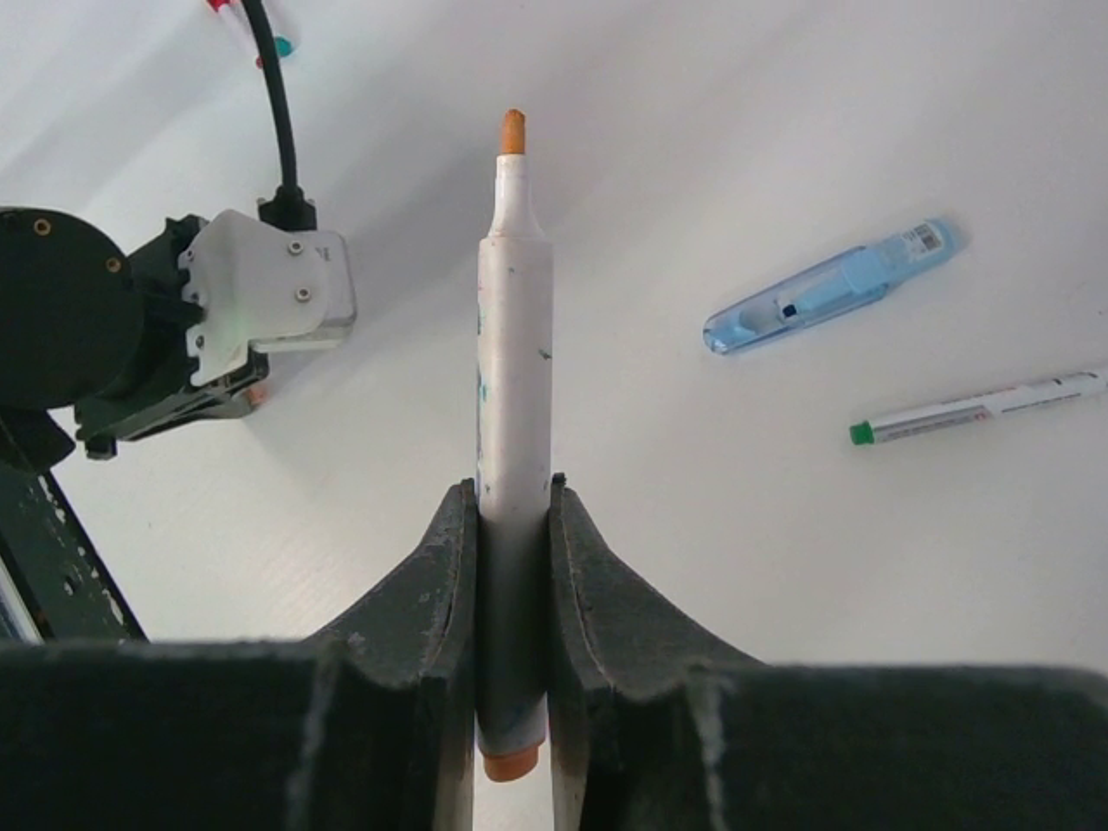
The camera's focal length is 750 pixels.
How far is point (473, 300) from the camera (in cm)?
40.6
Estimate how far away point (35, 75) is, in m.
0.575
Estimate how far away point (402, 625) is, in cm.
8.1
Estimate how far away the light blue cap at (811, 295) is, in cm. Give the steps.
Physical size ≈ 12.2 cm
Edges: (703, 340), (957, 236)
Size in the image = √((957 − 703)² + (340 − 236)²) = 274 px
Depth = focal length × physical size ÷ size in the image = 750 × 12.2 ÷ 274 = 33.4 cm
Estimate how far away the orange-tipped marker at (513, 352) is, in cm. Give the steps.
Physical size ≈ 10.7 cm
Edges: (512, 780), (515, 110)
Size in the image = √((515 − 512)² + (780 − 110)²) = 670 px
Depth = focal length × physical size ÷ size in the image = 750 × 10.7 ÷ 670 = 12.0 cm
